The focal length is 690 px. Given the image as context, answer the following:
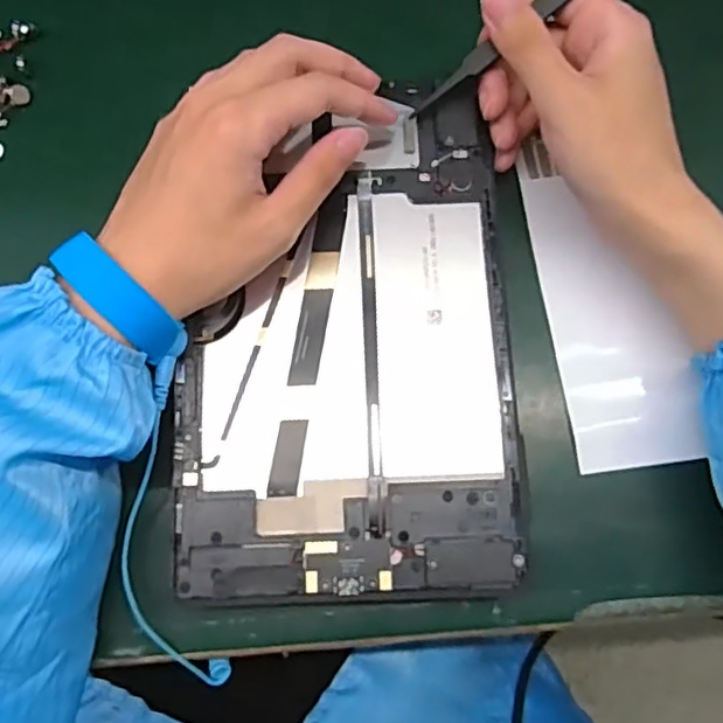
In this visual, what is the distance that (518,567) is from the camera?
29.0 cm

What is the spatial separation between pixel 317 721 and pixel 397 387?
0.791 feet

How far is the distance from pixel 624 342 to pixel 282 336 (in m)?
0.166

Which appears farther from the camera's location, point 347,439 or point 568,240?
point 568,240

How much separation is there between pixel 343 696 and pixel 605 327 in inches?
11.02

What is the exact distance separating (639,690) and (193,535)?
100.2cm

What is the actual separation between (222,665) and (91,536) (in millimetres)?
94

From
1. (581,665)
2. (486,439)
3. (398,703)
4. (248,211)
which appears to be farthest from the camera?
(581,665)

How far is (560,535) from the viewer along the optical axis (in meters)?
0.321

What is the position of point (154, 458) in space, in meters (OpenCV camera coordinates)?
(-0.091, 0.043, 0.301)

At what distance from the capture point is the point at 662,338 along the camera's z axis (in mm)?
334

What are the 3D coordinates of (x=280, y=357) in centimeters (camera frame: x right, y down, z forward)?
(-3.7, -0.2, 31.1)

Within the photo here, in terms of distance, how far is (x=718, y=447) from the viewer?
302 mm

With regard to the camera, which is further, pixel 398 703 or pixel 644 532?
pixel 398 703

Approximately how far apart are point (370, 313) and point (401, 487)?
0.080m

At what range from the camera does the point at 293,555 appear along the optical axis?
0.958ft

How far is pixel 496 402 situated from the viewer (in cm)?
30.6

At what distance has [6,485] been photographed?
240 mm

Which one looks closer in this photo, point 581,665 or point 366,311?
point 366,311

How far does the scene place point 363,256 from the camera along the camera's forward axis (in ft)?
1.053

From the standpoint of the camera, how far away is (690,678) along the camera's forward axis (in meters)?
1.014

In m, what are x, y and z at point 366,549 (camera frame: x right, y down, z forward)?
(0.002, 0.079, 0.291)

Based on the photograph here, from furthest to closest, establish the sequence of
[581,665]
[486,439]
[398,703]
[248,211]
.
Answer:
1. [581,665]
2. [398,703]
3. [486,439]
4. [248,211]
